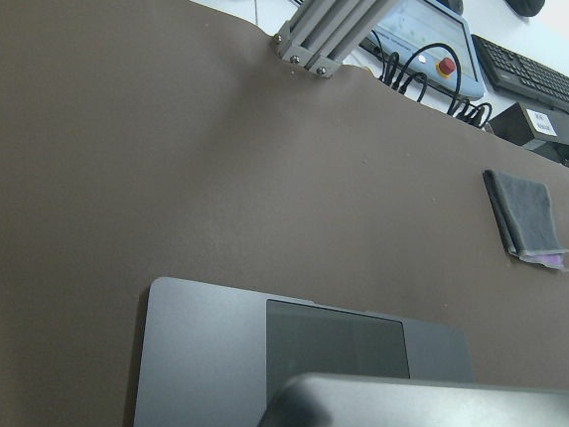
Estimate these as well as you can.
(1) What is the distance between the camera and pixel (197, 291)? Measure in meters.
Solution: 0.315
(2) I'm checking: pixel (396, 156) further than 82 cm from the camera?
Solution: No
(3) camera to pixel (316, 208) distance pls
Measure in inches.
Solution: 16.4
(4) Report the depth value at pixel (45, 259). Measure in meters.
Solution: 0.280
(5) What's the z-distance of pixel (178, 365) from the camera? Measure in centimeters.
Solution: 28.6
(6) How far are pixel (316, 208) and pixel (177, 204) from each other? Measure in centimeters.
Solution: 13.1
